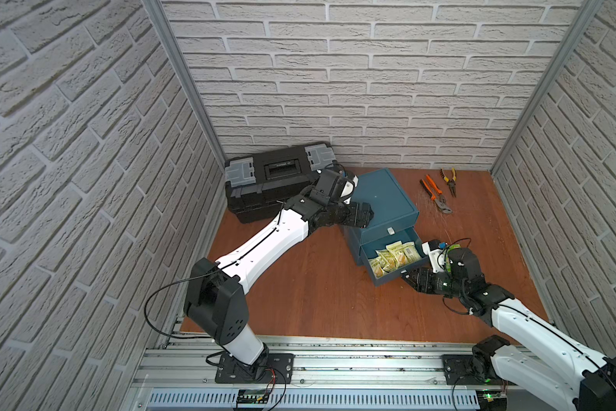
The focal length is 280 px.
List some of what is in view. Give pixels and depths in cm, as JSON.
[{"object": "black plastic toolbox", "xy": [256, 186], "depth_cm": 93.8}, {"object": "yellow handled pliers", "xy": [452, 183], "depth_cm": 118.5}, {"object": "orange handled pliers", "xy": [436, 194], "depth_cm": 114.5}]
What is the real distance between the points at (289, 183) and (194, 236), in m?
0.419
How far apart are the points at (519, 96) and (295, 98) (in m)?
0.798
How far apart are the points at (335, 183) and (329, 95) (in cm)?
50.0
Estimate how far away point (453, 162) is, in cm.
124.3
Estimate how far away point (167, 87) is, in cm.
86.2
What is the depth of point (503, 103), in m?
1.021
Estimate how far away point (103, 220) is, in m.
0.632
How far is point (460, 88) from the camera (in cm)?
97.9
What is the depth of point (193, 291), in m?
0.456
